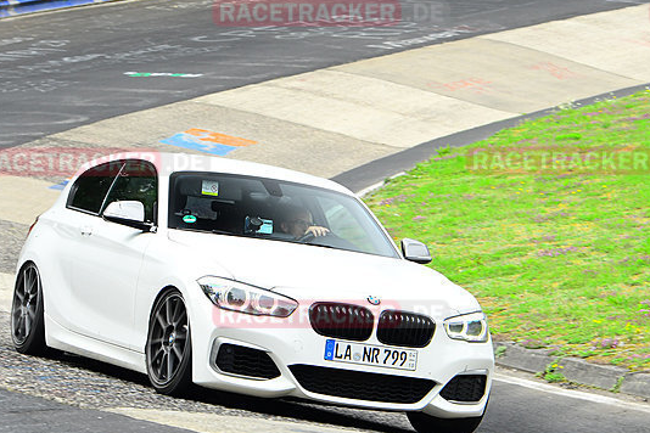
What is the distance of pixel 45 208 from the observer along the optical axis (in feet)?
106

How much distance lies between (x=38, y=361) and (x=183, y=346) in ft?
10.5

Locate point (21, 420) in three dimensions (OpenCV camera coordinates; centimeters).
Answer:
(-159, 107, 1412)

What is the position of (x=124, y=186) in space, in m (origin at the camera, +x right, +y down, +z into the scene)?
(-1.41, -0.21, 19.02)

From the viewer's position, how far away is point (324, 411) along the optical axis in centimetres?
1748

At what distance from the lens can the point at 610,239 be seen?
90.7ft

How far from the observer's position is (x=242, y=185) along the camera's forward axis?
1820 cm

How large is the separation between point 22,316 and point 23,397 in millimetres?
4537

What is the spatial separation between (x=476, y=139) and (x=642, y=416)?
72.2ft

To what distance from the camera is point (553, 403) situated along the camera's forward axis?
19.1 m

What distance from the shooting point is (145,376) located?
18265 mm

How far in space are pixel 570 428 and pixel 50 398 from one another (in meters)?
3.82

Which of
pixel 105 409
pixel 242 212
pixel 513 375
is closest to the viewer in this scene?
pixel 105 409

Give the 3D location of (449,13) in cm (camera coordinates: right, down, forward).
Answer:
(252, -410, 5446)

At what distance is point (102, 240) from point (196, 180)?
2.50 feet

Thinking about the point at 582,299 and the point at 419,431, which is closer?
the point at 419,431

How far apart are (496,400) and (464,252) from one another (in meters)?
8.84

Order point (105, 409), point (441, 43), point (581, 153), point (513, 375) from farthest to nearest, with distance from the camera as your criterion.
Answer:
point (441, 43), point (581, 153), point (513, 375), point (105, 409)

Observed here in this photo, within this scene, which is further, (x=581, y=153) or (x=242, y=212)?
(x=581, y=153)

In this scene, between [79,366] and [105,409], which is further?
[79,366]

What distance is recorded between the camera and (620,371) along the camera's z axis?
19958 millimetres

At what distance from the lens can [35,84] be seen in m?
43.5

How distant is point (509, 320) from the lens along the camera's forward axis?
75.9 ft
